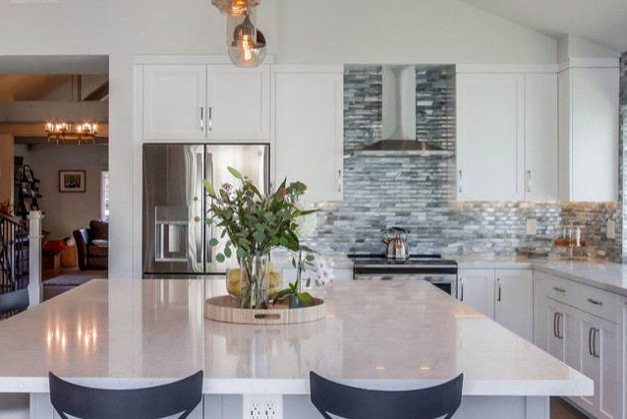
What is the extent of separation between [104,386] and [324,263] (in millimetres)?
1044

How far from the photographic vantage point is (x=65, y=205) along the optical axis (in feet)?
46.2

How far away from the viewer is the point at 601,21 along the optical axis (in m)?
4.50

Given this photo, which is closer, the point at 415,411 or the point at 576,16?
the point at 415,411

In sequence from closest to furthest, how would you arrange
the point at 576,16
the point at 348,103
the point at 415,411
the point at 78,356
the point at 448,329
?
the point at 415,411
the point at 78,356
the point at 448,329
the point at 576,16
the point at 348,103

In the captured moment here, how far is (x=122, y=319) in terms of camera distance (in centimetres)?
250

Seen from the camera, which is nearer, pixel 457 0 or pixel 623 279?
pixel 623 279

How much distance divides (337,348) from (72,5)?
3.74 metres

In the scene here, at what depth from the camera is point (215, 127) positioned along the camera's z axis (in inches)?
190

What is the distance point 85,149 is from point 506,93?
11.0m

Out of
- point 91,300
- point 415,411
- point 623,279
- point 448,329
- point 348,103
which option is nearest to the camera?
point 415,411

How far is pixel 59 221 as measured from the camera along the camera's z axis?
1406 cm

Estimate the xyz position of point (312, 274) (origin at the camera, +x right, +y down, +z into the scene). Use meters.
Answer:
(-0.01, 0.26, 2.59)

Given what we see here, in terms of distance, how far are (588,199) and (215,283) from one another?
295 cm

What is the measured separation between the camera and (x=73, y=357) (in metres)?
1.92

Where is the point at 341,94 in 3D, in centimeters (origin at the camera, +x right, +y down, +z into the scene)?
(21, -89, 517)

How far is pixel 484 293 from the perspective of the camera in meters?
4.96

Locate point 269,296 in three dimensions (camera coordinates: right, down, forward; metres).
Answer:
(-0.18, 0.35, 2.66)

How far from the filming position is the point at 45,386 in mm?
1693

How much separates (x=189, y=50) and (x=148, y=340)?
309 centimetres

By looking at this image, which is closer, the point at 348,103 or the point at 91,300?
the point at 91,300

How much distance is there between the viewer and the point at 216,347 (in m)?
2.06

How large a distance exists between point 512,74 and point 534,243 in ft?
4.56
